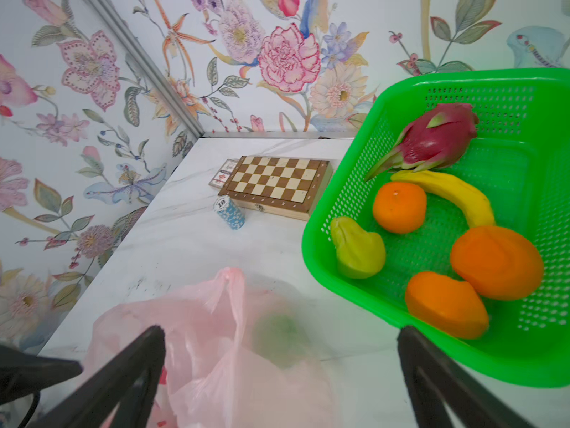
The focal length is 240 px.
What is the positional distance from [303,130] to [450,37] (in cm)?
34.6

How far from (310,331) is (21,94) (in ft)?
2.46

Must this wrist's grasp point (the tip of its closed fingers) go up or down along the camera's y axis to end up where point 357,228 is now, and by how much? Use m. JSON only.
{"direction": "up", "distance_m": 0.028}

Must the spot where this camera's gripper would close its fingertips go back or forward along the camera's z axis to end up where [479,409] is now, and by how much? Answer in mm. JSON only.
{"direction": "back", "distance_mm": 35}

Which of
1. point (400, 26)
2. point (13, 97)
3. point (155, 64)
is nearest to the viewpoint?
point (400, 26)

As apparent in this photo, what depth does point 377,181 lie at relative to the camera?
429 millimetres

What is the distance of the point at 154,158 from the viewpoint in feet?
2.50

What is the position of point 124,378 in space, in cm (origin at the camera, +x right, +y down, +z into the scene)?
(-4.8, 4.6, 7.3)

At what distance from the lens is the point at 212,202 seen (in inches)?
23.64

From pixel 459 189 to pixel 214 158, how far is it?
595 mm

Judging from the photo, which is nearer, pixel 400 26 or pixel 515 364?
pixel 515 364

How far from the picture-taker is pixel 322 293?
38.0 centimetres

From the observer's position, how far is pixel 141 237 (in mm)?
634

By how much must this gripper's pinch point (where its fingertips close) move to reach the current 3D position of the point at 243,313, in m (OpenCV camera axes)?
(-0.040, 0.050, 0.154)

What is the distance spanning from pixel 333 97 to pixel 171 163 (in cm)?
58.4

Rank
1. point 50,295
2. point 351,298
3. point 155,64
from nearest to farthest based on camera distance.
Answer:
point 351,298 → point 50,295 → point 155,64

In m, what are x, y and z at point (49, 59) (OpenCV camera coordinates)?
(-0.546, -0.337, 0.521)

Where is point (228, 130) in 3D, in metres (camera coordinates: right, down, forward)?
(-0.190, -0.264, 0.786)

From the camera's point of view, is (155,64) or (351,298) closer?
(351,298)

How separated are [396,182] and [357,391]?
26.8 centimetres

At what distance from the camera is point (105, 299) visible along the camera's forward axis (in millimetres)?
561

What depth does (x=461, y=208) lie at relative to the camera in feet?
1.13

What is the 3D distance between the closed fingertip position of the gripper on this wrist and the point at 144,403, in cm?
4.9

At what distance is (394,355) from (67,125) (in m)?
0.81

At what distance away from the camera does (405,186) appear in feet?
1.16

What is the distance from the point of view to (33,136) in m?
0.53
